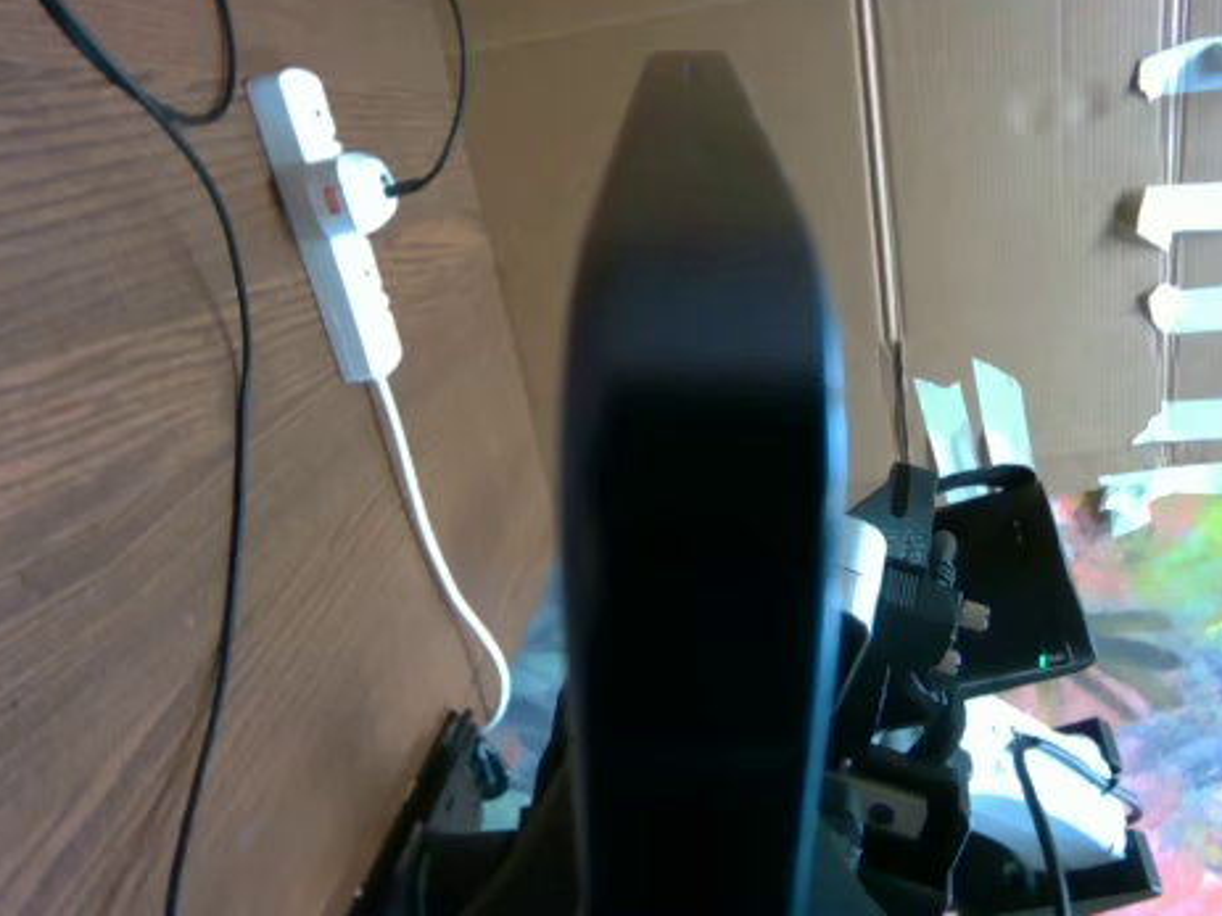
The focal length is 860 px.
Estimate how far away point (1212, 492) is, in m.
1.040
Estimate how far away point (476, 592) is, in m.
0.788
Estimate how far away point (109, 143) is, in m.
0.410
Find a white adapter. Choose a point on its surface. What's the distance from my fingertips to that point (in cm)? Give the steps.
Where the fingertips would meet: pixel (690, 746), depth ≈ 9.5 cm
White adapter: pixel (331, 178), depth ≈ 53.4 cm
Forward = object depth − fingertip depth = 53.4 − 9.5 = 43.9 cm
Right of the fingertips ≈ -22.9 cm
Down from the fingertips ≈ -19.9 cm
Distance = √(forward² + right² + down²) = √(43.9² + (-22.9)² + (-19.9)²) = 53.4 cm
